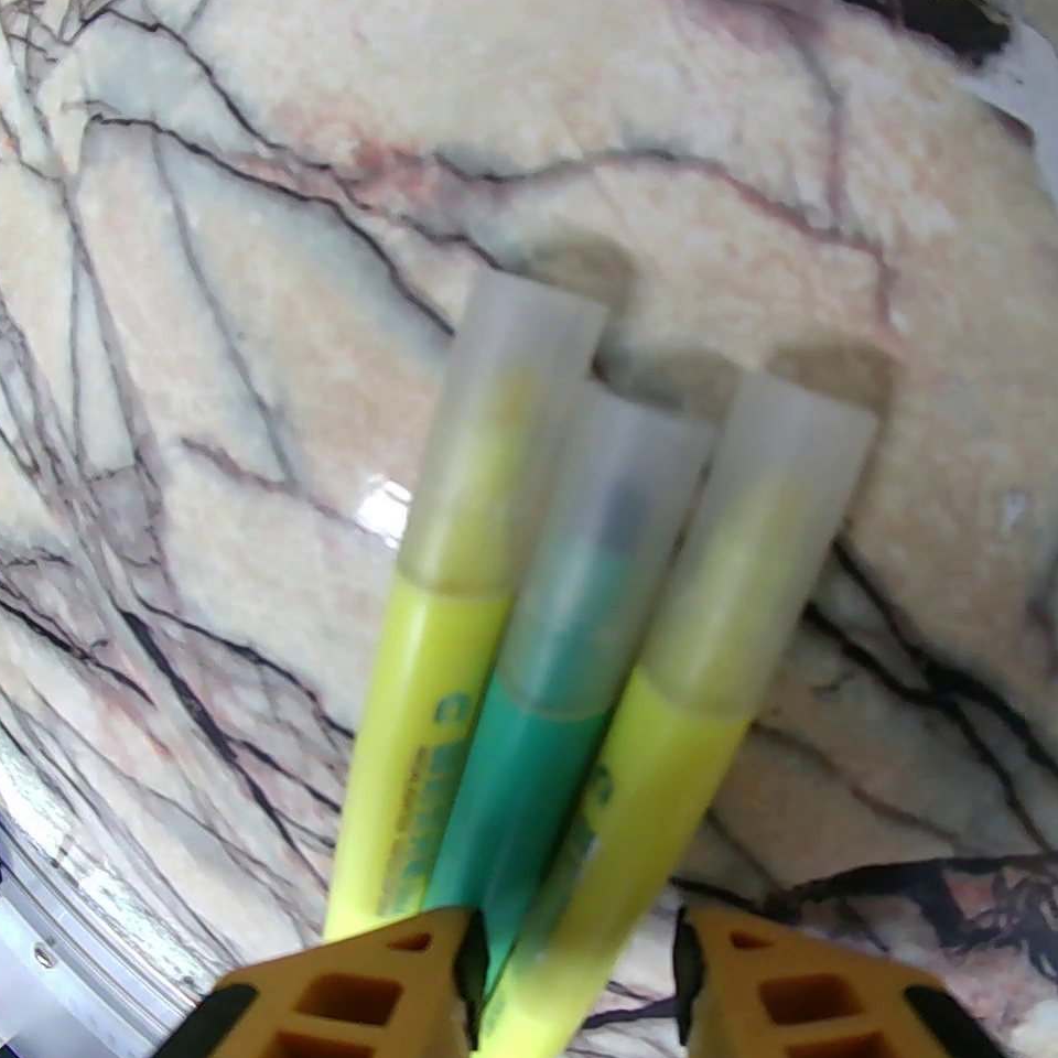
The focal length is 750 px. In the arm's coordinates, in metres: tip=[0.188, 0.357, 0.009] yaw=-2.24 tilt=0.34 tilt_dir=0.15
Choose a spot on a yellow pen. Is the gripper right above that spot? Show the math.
Yellow pen: at (525, 345)
Spot straight below the gripper: (601, 882)
Offset right in the picture ≈ -0.009 m
Offset up in the picture ≈ 0.068 m
Picture right, in the arm's axes = (cos(yaw), sin(yaw)) = (cos(-2.24), sin(-2.24)) = (-0.620, -0.784)
Picture up, in the arm's axes = (-sin(yaw), cos(yaw)) = (0.784, -0.620)
Move = offset right * picture right + offset up * picture up = -0.009 * (-0.620, -0.784) + 0.068 * (0.784, -0.620) = (0.059, -0.035) m
New position = tip + move = (0.188, 0.357) + (0.059, -0.035) = (0.247, 0.322) m
Distance to move = sqrt(0.059^2 + (-0.035)^2) = 0.069 m
Lined up (within 0.02 m)? 0.069 >= 0.02, so no
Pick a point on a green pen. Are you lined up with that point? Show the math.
Green pen: at (633, 463)
Spot straight below the gripper: (601, 882)
Offset right in the picture ≈ 0.003 m
Offset up in the picture ≈ 0.056 m
Picture right, in the arm's axes = (cos(yaw), sin(yaw)) = (cos(-2.24), sin(-2.24)) = (-0.620, -0.784)
Picture up, in the arm's axes = (-sin(yaw), cos(yaw)) = (0.784, -0.620)
Move = offset right * picture right + offset up * picture up = 0.003 * (-0.620, -0.784) + 0.056 * (0.784, -0.620) = (0.042, -0.037) m
New position = tip + move = (0.188, 0.357) + (0.042, -0.037) = (0.230, 0.320) m
Distance to move = sqrt(0.042^2 + (-0.037)^2) = 0.056 m
Lined up (within 0.02 m)? 0.056 >= 0.02, so no
